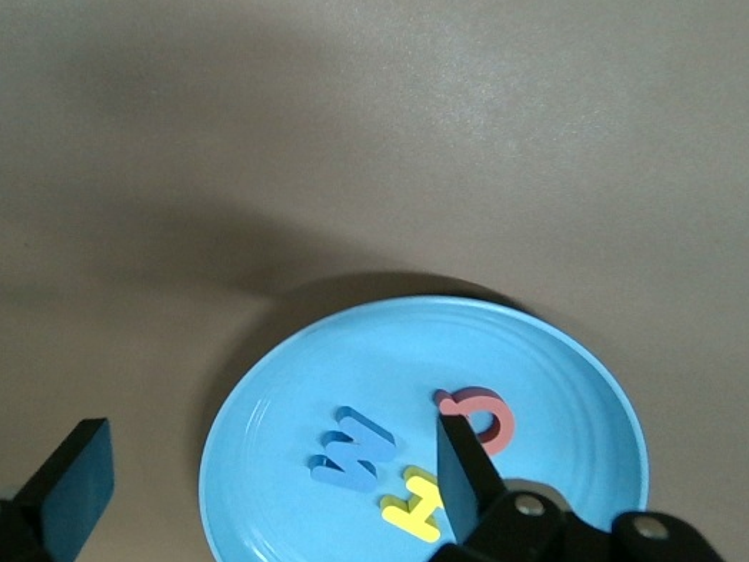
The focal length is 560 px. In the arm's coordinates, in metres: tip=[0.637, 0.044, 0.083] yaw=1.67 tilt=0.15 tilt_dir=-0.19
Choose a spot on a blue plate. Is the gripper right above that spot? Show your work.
Blue plate: at (566, 378)
Where the gripper would land: (293, 307)
Error right in the image ≈ 0.121 m
Error up in the image ≈ -0.031 m
Image right, in the arm's axes = (cos(yaw), sin(yaw)) = (cos(1.67), sin(1.67)) = (-0.099, 0.995)
Image up, in the arm's axes = (-sin(yaw), cos(yaw)) = (-0.995, -0.099)
Move = error right × image right + error up × image up = 0.121 × (-0.099, 0.995) + (-0.031) × (-0.995, -0.099) = (0.019, 0.123) m
New position = tip + move = (0.637, 0.044) + (0.019, 0.123) = (0.656, 0.167) m
Distance to move = √(0.019² + 0.123²) = 0.124 m
Lined up (within 0.02 m)? 0.124 ≥ 0.02, so no
